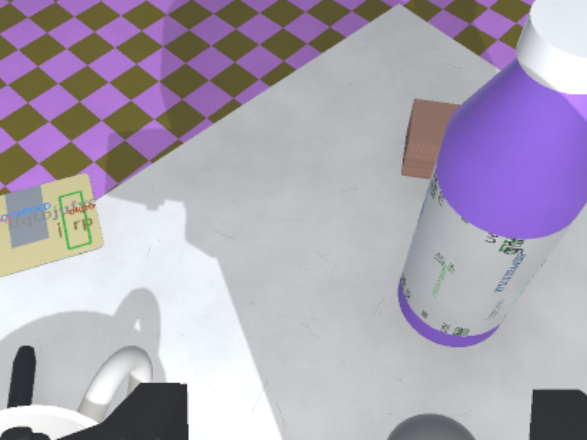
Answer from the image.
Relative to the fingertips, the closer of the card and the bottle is the bottle.
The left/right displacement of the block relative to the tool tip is 2.1 inches right.
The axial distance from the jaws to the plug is 6.0 inches.
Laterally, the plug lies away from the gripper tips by 5.7 inches left.
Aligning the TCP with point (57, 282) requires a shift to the left.
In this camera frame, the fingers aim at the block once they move up.
